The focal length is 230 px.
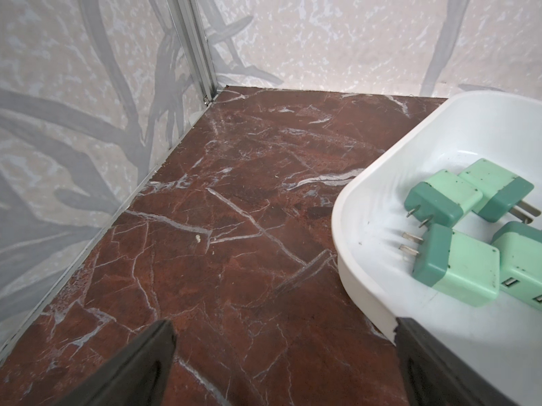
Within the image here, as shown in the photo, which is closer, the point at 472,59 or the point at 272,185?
the point at 272,185

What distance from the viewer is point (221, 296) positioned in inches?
7.38

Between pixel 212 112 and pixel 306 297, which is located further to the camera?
pixel 212 112

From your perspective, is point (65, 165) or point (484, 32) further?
point (484, 32)

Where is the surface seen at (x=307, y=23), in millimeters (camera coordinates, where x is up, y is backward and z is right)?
(258, -346, 56)

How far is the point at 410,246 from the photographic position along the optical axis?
0.618 ft

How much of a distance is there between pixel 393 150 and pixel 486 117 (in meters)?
0.118

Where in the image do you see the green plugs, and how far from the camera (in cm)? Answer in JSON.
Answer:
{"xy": [458, 268], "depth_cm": 14.8}

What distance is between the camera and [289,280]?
0.617 ft

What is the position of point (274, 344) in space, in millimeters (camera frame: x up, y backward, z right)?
(-94, -162, 3)

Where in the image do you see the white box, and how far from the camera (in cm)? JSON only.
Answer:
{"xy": [357, 197], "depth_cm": 16.7}

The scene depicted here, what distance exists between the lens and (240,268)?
0.200m

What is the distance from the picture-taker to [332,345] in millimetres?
157

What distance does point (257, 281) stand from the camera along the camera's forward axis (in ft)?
0.627

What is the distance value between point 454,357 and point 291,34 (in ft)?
1.377

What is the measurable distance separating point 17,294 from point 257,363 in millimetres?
256

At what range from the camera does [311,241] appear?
20.8 centimetres

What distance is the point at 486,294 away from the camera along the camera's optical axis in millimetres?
138

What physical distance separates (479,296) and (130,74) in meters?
0.433

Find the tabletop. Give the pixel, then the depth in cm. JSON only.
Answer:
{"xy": [205, 228], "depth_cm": 23.1}
